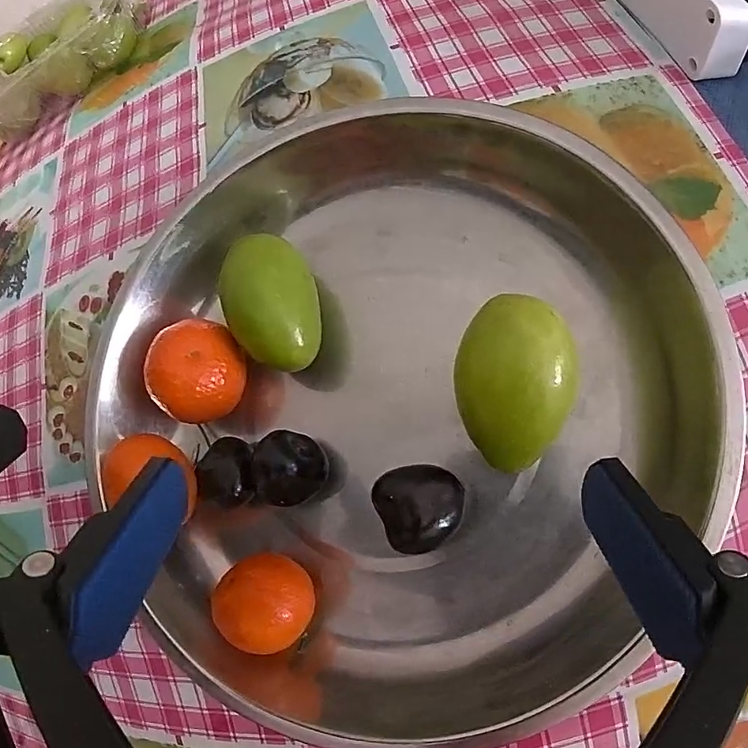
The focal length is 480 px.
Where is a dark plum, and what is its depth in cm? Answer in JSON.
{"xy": [416, 501], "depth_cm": 14.1}
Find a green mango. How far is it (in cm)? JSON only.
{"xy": [517, 351], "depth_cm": 13.6}
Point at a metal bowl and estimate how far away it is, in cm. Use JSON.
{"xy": [416, 208], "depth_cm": 19.7}
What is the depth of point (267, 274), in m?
0.168
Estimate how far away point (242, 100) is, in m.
0.252
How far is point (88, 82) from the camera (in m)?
0.310
